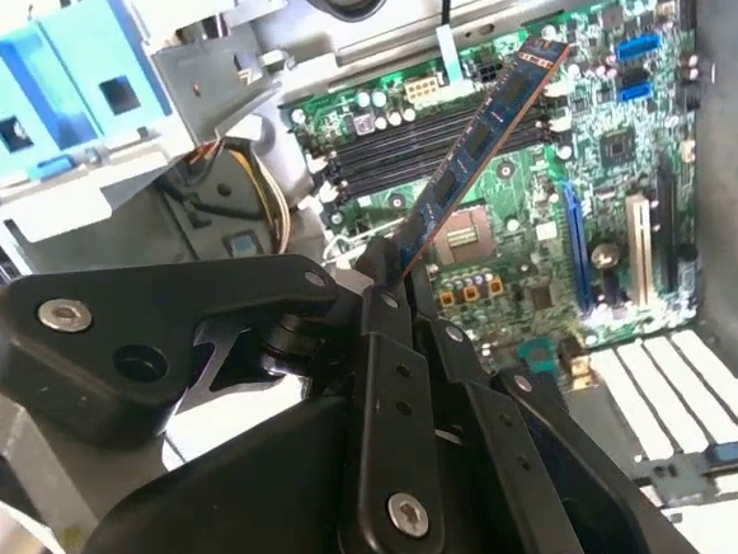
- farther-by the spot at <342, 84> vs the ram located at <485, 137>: 17.9 centimeters
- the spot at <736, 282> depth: 32.3 centimeters
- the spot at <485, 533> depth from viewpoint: 7.2 centimeters
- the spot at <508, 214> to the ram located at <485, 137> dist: 22.0 centimeters
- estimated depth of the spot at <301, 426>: 7.7 centimeters
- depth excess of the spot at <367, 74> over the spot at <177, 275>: 22.7 centimeters
